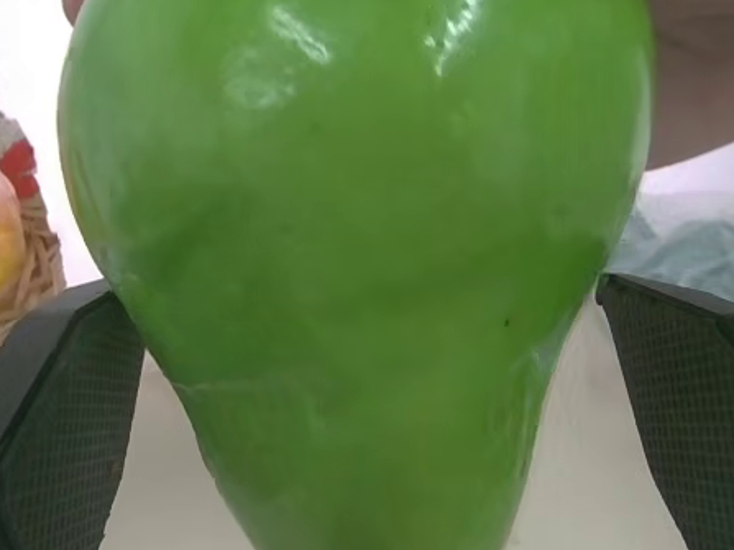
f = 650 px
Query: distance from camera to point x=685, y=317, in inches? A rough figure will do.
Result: 3 in
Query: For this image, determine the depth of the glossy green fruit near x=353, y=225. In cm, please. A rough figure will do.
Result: 6 cm
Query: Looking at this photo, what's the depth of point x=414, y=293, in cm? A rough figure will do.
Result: 6 cm
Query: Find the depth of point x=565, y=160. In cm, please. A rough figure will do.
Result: 6 cm
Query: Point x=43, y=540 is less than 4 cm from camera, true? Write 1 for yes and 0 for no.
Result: 0
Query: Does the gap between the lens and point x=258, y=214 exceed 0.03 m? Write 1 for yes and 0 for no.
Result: 1
